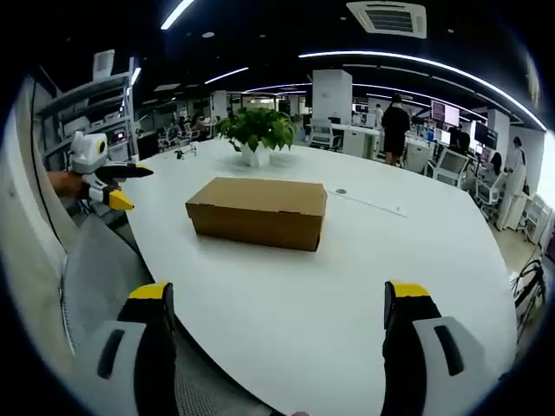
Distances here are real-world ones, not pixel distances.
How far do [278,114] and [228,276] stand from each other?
0.729 m

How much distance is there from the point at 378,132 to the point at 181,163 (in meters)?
3.217

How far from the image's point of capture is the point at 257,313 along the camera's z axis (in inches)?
9.71

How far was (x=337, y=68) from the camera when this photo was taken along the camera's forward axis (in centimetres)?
428.4

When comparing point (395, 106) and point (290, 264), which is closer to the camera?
point (290, 264)

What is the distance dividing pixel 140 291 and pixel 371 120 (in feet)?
19.195

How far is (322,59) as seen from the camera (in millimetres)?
3915

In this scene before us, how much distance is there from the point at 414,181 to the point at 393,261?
0.641m

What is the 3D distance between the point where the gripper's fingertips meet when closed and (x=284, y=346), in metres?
0.156

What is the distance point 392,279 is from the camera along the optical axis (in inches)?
11.04

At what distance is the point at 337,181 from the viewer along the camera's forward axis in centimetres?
70.2

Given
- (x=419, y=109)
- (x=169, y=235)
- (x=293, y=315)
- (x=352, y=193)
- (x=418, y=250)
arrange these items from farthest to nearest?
(x=419, y=109), (x=352, y=193), (x=169, y=235), (x=418, y=250), (x=293, y=315)

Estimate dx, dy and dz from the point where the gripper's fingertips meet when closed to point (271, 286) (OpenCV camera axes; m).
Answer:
(-0.022, 0.086, 0.167)

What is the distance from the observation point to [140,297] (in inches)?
2.74

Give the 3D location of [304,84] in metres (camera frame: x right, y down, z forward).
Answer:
(0.901, -4.068, 5.164)

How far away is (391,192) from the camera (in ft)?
1.995

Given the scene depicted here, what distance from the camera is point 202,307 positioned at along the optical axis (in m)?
0.249

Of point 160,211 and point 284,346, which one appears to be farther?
point 160,211

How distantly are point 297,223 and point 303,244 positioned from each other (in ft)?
0.184

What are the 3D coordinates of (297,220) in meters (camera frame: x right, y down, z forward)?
(0.037, 0.029, 0.337)

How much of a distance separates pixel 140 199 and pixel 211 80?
6.485 meters

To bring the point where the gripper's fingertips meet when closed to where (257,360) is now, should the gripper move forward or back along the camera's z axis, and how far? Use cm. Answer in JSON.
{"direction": "forward", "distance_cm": 4.8}

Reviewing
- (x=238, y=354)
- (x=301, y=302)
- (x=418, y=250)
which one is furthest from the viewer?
(x=418, y=250)

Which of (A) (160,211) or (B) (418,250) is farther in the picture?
(A) (160,211)

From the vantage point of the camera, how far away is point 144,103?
178.94 inches

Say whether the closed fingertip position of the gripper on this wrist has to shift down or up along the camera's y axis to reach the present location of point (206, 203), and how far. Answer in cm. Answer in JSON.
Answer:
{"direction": "up", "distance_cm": 5.9}

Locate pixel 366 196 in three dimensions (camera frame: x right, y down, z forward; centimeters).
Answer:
(30.7, -3.0, 58.4)
